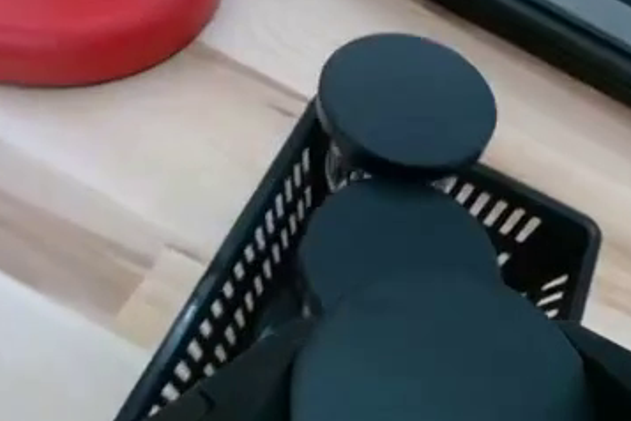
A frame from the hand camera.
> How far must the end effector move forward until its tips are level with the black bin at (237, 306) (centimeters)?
The black bin at (237, 306) is 6.6 cm ahead.
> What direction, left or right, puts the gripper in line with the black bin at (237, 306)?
Pretty sure it's left.
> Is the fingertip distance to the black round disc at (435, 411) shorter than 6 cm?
yes
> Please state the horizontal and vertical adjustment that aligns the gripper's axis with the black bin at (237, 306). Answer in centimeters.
You'd move 5.5 cm left and 2.6 cm down.
